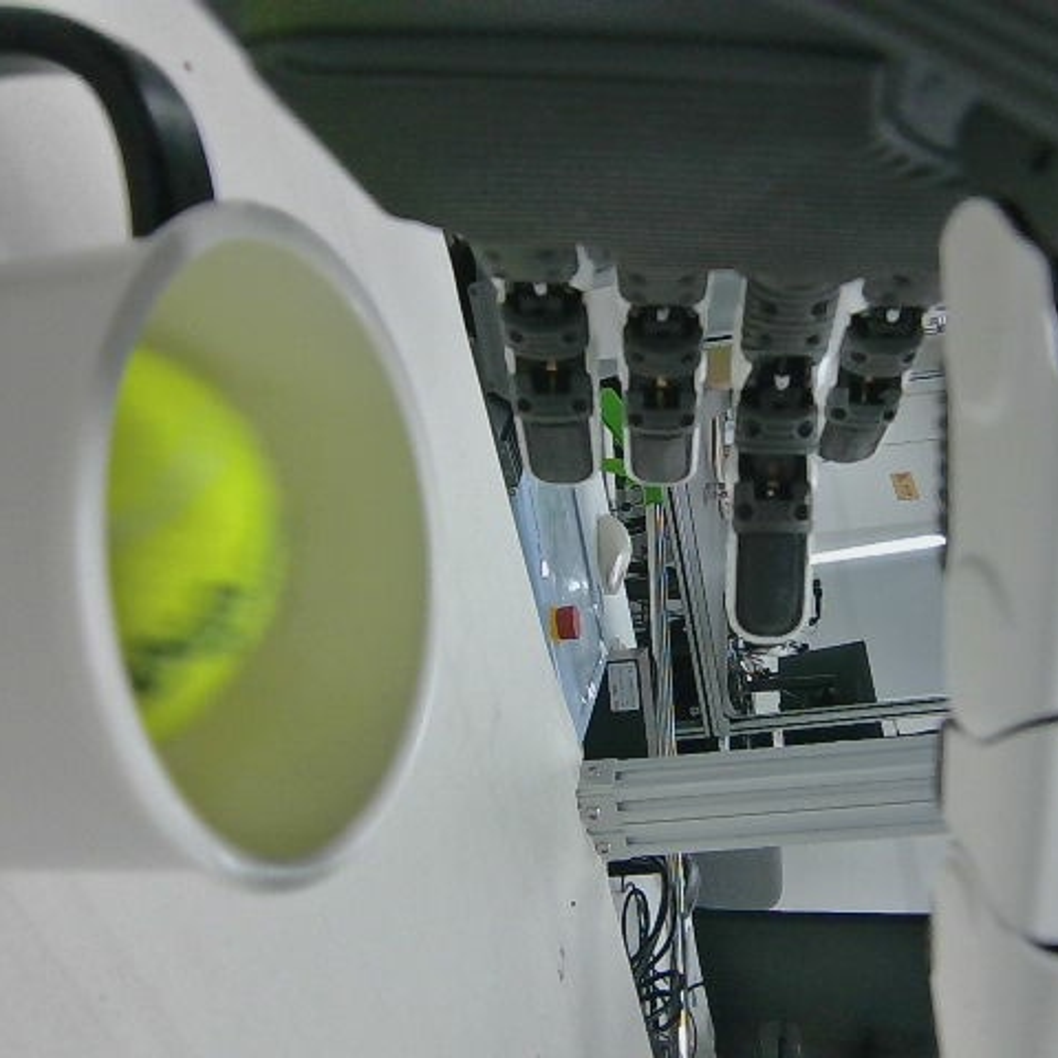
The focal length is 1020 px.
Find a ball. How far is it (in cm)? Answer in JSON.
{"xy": [195, 530], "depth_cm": 12.5}
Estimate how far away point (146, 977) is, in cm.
23.6
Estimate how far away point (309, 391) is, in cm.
13.4
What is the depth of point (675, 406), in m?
0.209
